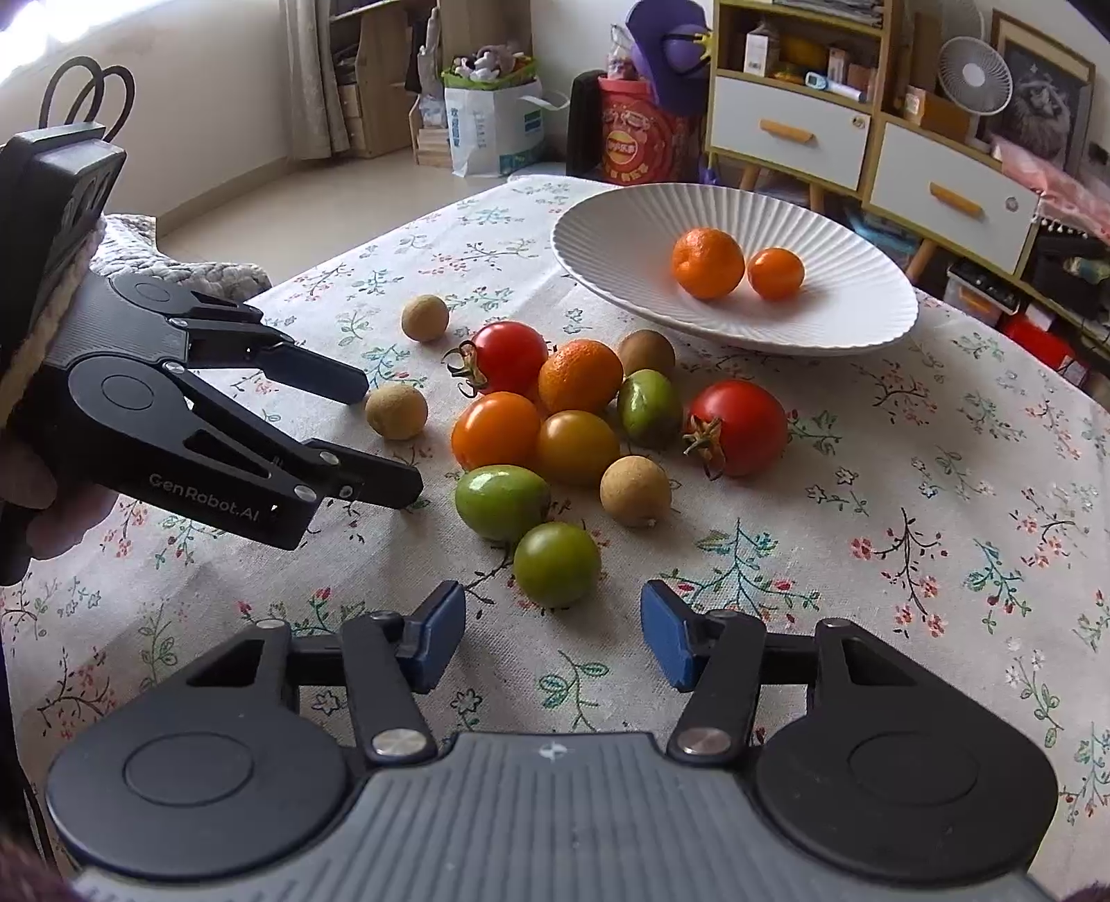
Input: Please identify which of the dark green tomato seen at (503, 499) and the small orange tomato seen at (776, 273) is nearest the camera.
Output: dark green tomato
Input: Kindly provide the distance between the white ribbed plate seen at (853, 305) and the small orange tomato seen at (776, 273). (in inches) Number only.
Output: 1.9
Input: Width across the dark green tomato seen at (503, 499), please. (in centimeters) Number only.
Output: 3.3
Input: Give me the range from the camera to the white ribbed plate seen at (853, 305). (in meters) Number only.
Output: 0.241
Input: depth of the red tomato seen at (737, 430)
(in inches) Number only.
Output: 7.0
